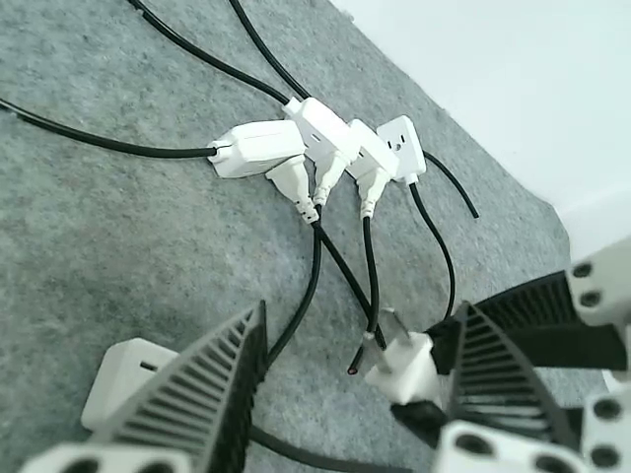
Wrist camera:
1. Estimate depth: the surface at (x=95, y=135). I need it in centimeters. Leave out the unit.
19.6
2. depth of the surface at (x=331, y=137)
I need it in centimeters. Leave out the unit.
28.6
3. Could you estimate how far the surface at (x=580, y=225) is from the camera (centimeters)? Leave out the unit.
69.4
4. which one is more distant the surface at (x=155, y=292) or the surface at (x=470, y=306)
surface at (x=155, y=292)
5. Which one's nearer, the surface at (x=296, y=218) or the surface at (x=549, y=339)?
surface at (x=549, y=339)
